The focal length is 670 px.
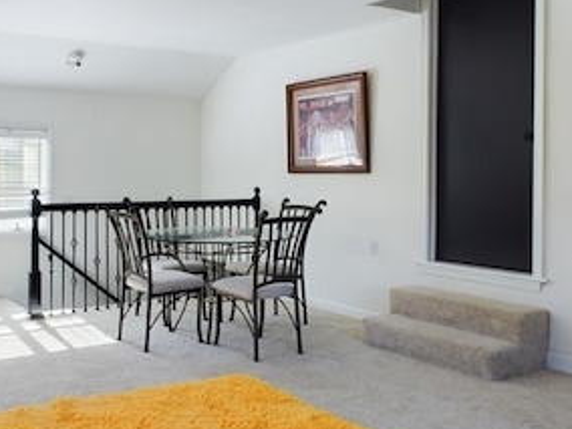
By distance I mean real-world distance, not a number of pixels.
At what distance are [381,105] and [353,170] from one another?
1.89 feet

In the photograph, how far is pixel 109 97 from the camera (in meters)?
6.88

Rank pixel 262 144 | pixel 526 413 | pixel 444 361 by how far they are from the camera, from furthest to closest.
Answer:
pixel 262 144 > pixel 444 361 > pixel 526 413

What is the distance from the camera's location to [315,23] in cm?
541

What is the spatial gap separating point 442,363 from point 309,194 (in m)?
2.30

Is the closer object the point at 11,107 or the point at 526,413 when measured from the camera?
the point at 526,413

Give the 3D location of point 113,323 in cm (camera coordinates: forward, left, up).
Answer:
(520, 137, -87)

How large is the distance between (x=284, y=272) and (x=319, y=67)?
2201 mm

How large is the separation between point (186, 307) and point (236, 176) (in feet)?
5.97

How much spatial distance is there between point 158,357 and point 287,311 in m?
1.57

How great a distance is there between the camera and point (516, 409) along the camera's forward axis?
3.62m

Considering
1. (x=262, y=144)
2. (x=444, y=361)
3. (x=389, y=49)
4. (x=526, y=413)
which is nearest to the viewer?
(x=526, y=413)

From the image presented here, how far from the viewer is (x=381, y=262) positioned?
557cm

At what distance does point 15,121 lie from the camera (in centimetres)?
626

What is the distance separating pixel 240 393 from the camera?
3612 mm

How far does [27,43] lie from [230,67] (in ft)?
7.23

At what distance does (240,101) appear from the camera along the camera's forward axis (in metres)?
6.95

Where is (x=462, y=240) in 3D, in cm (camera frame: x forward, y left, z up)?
(513, -125, -19)

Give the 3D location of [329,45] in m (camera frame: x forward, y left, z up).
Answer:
(5.93, -0.35, 1.46)

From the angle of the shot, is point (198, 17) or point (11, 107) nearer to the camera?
point (198, 17)

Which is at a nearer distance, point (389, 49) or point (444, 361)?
point (444, 361)

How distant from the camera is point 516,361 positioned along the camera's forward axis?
423 centimetres

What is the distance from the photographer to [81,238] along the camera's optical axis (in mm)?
6777
